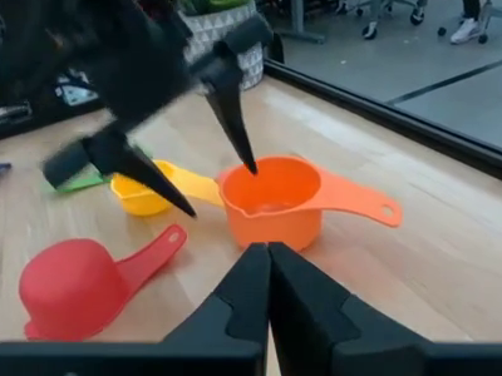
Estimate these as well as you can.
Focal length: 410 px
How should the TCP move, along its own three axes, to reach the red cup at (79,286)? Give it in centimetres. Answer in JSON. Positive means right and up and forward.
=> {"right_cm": -11.4, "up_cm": -10.9, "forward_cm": 14.8}
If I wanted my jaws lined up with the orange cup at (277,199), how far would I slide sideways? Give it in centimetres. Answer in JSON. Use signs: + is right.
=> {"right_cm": 3.6}
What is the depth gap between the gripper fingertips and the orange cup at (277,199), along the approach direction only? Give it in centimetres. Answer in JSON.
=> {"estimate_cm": 24.4}
